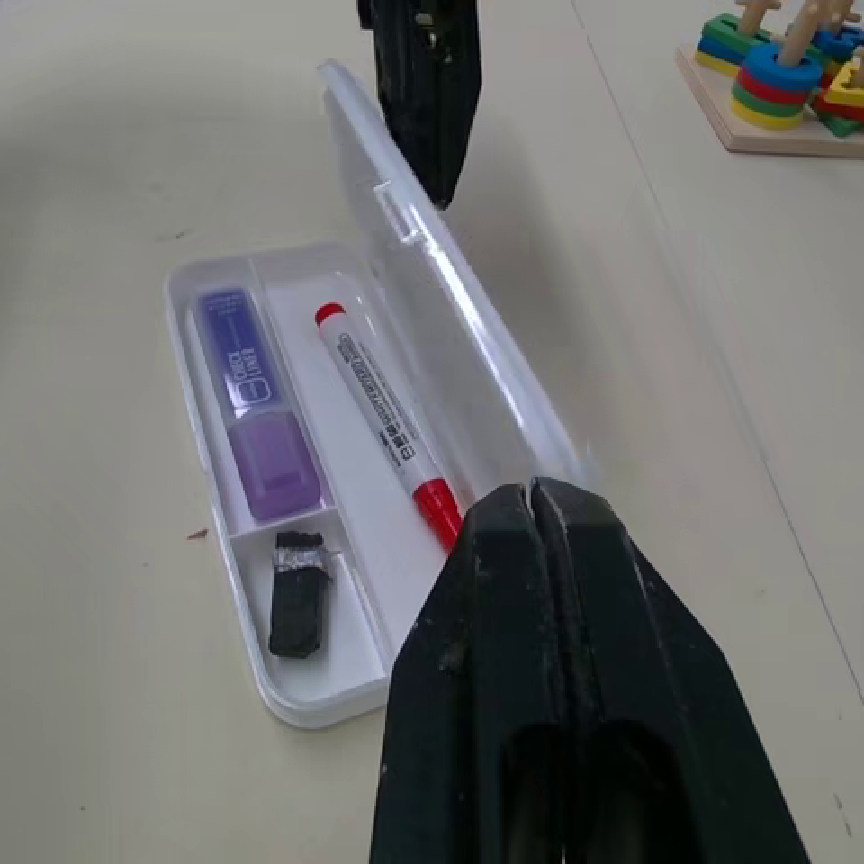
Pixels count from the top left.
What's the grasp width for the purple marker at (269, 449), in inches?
roughly 1.0 in
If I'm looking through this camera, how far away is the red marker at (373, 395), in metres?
Somewhere near 0.291 m.
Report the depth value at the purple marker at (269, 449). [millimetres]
Roughly 263 mm.
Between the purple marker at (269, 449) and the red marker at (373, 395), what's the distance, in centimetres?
Straight line: 5.0 cm.
